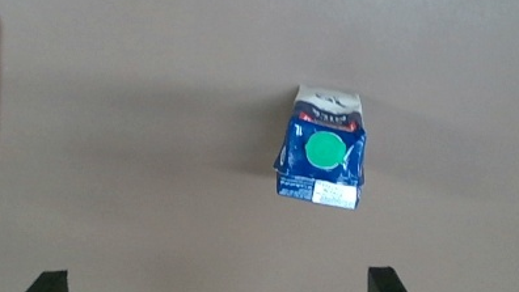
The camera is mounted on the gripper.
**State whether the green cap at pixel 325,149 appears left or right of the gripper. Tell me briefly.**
The lateral correction needed for the green cap at pixel 325,149 is to the right.

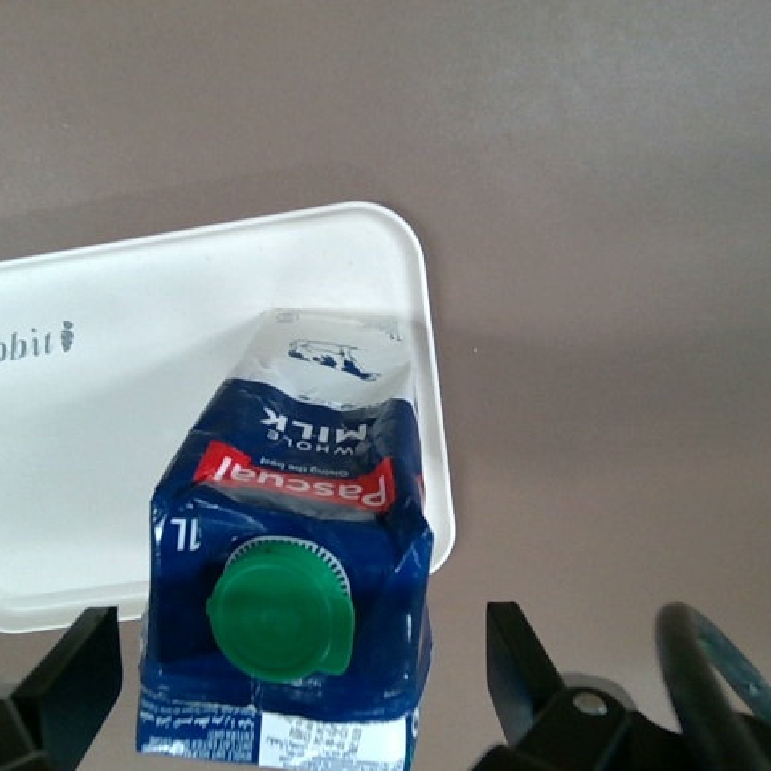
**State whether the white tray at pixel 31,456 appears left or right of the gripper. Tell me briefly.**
The lateral correction needed for the white tray at pixel 31,456 is to the left.

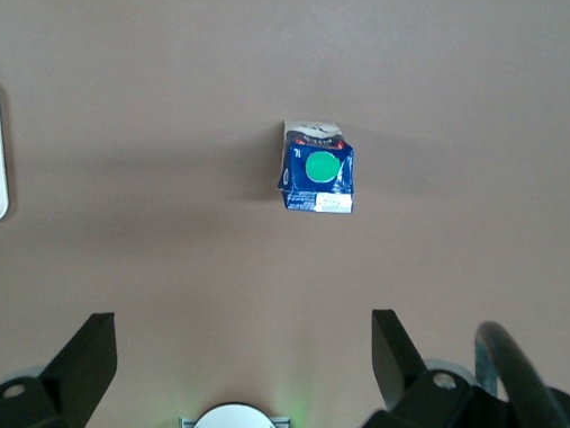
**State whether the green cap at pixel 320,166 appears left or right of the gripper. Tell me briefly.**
The lateral correction needed for the green cap at pixel 320,166 is to the right.

